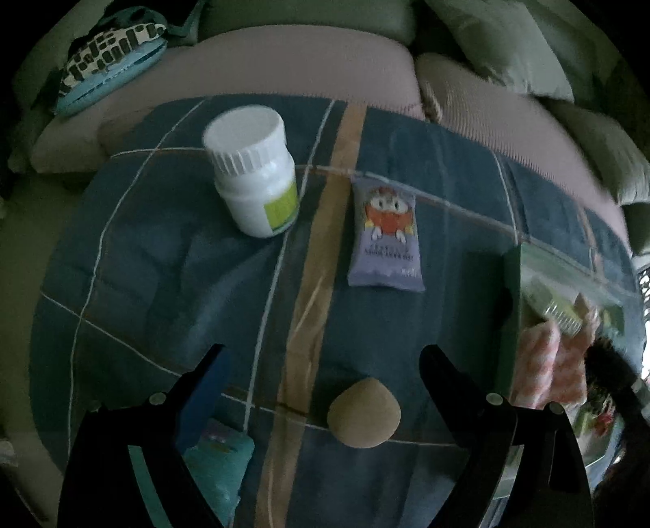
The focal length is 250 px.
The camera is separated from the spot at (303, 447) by 15 cm.
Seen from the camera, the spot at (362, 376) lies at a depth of 17 cm.
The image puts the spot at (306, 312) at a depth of 18 cm.
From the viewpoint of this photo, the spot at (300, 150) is 23 cm away.
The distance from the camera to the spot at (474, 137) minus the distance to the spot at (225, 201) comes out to 14 cm.
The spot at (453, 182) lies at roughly 23 cm from the camera.
